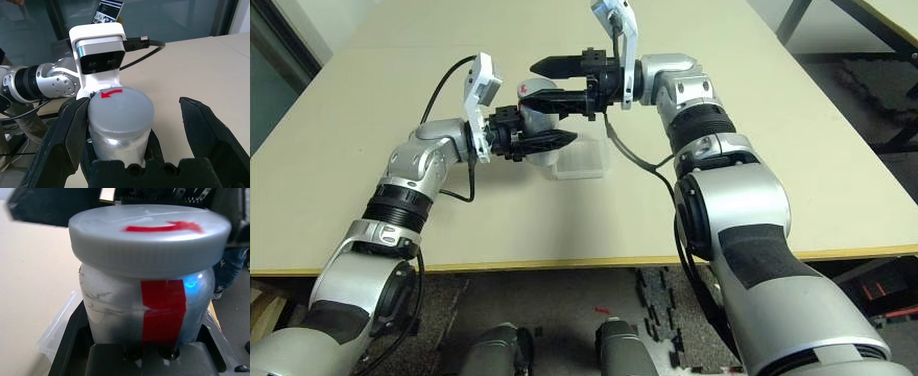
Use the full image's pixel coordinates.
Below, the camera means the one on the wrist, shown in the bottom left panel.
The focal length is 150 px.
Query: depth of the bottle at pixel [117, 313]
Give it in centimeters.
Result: 6.1 centimeters, roughly.
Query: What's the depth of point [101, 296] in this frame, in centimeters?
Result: That's 6.1 centimeters.
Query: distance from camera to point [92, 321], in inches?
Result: Its depth is about 2.8 inches.
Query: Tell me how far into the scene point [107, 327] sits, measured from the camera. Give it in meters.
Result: Point [107, 327] sits about 0.067 meters away.
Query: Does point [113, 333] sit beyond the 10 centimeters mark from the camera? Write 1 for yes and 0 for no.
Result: 0
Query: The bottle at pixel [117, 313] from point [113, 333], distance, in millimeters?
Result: Around 12 millimeters, point to point.
